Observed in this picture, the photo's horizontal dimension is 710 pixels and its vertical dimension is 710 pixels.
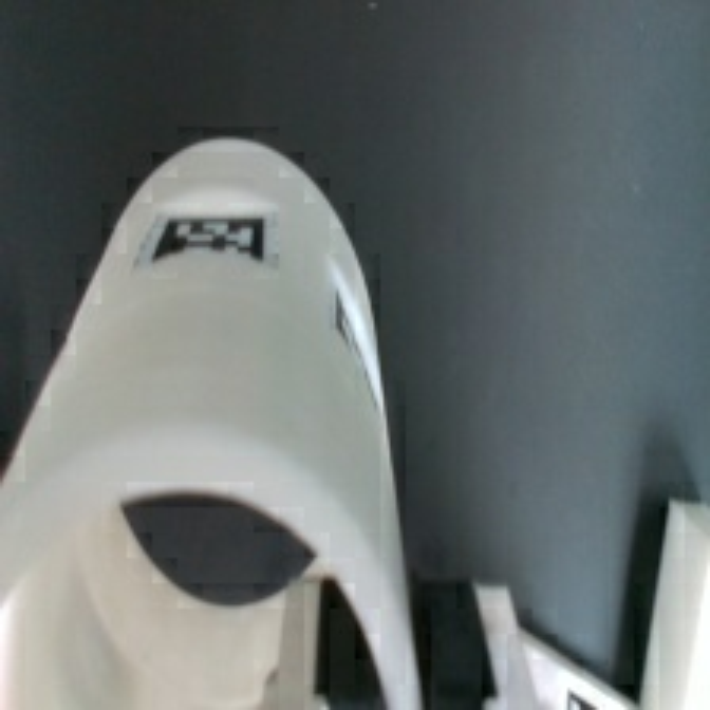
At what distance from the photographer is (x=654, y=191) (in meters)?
0.245

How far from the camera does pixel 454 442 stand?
0.249m

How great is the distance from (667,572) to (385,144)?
19.4 centimetres

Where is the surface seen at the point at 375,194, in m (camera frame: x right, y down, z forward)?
(0.007, -0.040, 0.230)

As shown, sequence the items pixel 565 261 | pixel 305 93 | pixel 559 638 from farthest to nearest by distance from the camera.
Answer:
pixel 559 638 > pixel 565 261 > pixel 305 93

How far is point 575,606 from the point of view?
0.880 feet

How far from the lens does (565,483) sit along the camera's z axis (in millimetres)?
259

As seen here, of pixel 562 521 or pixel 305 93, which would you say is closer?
pixel 305 93

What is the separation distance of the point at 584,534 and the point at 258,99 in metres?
0.204

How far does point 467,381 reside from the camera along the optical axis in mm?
246

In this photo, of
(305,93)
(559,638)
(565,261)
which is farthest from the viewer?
(559,638)

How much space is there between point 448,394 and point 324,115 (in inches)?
3.75

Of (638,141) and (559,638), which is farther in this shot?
(559,638)

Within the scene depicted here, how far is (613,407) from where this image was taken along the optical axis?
0.257m

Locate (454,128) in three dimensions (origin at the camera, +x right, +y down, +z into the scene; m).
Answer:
(0.044, -0.057, 0.231)

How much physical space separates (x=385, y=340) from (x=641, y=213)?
131 millimetres

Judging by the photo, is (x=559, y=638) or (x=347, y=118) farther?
(x=559, y=638)

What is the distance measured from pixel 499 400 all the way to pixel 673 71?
4.74 inches

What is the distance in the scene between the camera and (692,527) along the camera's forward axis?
24.9 cm

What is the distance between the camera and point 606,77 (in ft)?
0.774

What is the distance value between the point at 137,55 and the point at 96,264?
0.177ft

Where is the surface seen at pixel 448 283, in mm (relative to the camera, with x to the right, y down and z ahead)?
(42, -18, 239)

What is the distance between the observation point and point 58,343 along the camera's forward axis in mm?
222
